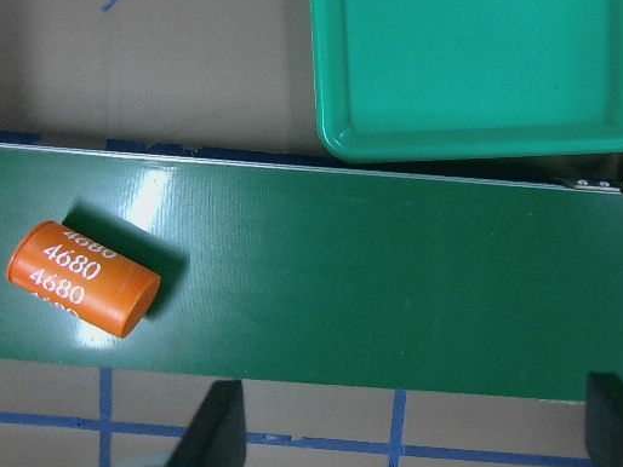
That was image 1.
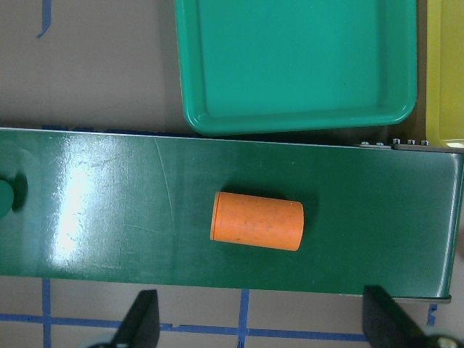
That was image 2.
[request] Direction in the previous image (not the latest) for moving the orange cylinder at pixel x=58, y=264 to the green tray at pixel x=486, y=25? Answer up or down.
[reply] up
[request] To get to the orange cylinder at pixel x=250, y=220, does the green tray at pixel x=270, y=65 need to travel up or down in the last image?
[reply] down
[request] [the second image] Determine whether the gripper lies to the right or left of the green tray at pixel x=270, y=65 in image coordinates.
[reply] left
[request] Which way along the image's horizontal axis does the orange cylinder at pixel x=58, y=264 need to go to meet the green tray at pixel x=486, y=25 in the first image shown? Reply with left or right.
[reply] right
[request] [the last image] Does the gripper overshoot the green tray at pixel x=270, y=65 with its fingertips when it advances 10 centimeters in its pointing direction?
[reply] no
